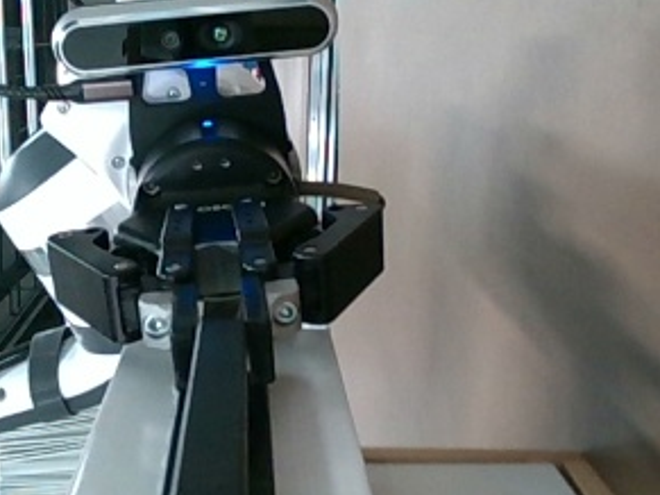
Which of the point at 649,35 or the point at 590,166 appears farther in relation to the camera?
the point at 590,166

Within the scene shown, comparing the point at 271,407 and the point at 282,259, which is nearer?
the point at 271,407

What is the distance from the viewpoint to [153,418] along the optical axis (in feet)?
0.794

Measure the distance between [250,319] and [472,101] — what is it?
367 millimetres

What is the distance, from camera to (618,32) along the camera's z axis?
1.173 ft

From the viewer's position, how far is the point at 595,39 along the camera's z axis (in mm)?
380

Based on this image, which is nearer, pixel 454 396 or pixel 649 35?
pixel 649 35

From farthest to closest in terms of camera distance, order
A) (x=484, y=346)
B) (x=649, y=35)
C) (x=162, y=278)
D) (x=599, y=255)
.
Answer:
1. (x=484, y=346)
2. (x=599, y=255)
3. (x=649, y=35)
4. (x=162, y=278)

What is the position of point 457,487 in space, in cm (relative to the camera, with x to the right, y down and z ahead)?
(5.1, 9.6, 35.5)

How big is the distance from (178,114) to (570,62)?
0.188 m

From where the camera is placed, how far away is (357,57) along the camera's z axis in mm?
1110

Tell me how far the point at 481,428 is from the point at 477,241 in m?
0.114

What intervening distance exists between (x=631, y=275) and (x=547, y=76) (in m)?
0.133

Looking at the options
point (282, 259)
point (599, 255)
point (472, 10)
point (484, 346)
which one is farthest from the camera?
point (472, 10)

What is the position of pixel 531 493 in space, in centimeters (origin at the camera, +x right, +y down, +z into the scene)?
(8.0, 9.8, 35.4)

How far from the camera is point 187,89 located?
1.066 feet

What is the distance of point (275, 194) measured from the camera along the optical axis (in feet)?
1.061

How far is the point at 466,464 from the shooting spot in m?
0.380

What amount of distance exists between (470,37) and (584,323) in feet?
0.840

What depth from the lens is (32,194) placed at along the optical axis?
42.3 cm

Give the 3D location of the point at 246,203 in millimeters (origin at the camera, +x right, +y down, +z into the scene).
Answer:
(-30, -16, 312)

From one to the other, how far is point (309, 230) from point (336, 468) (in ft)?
0.387

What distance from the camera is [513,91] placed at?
19.13 inches
